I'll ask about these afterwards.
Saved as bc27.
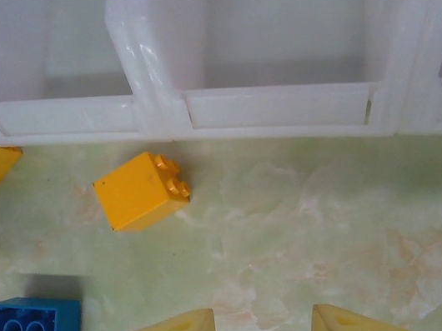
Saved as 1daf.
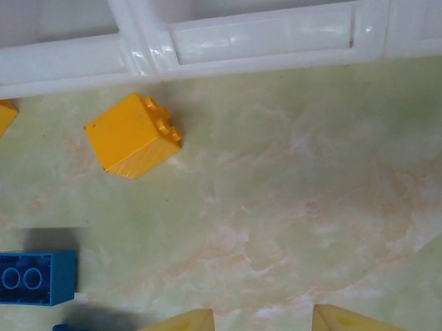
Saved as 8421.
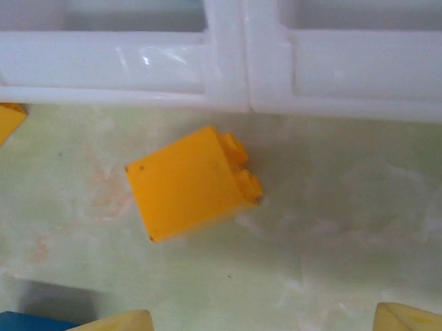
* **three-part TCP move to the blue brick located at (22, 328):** Left: 107 mm, down: 42 mm, forward: 36 mm
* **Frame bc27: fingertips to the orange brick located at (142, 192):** 116 mm
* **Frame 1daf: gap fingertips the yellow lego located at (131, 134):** 134 mm
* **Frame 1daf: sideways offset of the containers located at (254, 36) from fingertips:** Left: 3 mm
